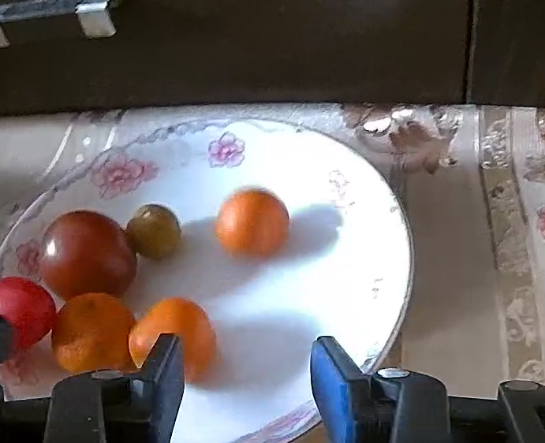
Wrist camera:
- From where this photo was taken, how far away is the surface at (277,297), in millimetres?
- The surface at (277,297) sits about 246 mm away.
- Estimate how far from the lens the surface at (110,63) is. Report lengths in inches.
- 12.7 in or so.
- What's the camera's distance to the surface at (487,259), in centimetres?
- Estimated at 24.9 cm.
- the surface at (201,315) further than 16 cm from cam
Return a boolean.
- true
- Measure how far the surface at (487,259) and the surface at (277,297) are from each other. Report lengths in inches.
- It's about 3.7 in.
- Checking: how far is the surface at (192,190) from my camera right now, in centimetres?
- It's about 29.3 cm away.
